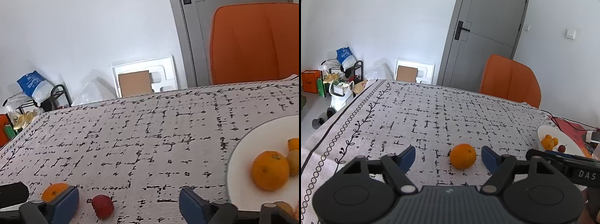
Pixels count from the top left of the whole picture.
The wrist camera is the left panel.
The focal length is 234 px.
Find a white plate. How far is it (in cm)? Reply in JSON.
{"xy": [246, 141], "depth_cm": 21.9}
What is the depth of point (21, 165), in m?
0.38
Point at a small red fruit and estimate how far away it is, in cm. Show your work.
Location: (103, 206)
Opposite edges: (94, 210), (113, 202)
Apparent span = sqrt((113 - 94)^2 + (210 - 202)^2) = 21 px
Real span: about 2.1 cm
Distance from the camera = focal length * real span / apparent span = 234 * 2.1 / 21 = 23.4 cm
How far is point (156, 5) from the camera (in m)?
1.42
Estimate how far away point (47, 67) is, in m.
1.89
